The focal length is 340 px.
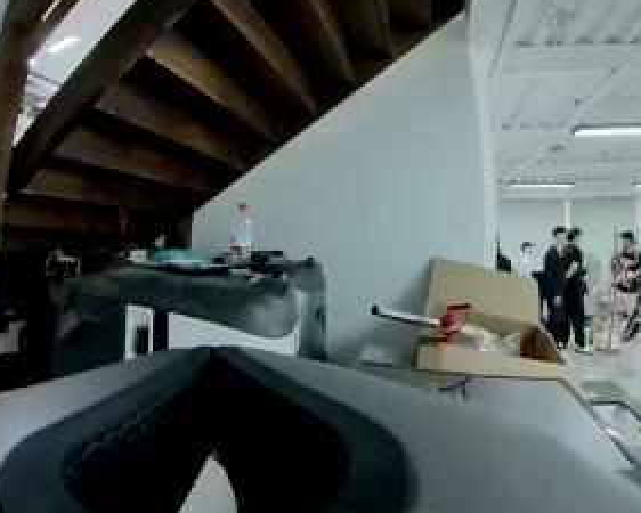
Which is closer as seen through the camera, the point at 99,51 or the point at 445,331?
the point at 99,51

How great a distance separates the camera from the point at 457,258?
75.77 inches

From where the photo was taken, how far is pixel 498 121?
382.7 cm

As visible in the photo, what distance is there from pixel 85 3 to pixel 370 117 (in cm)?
158.9

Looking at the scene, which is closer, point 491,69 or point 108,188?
point 108,188

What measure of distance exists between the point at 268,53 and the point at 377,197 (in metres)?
1.028

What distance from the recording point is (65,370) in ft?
2.567

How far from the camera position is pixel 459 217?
1924mm

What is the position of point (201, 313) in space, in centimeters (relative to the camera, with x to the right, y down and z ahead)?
(-26.4, 13.8, 76.9)

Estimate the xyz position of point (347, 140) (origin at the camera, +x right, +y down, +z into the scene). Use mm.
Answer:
(177, -665, 1960)

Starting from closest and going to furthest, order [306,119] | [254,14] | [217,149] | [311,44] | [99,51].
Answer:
[99,51]
[254,14]
[311,44]
[217,149]
[306,119]

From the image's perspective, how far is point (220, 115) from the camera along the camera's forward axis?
4.927 feet

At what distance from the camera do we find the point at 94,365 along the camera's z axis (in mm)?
764

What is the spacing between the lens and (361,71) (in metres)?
1.842

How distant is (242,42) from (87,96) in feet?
2.023

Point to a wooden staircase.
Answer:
(181, 19)

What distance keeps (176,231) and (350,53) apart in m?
1.602

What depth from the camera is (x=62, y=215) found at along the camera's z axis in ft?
4.847
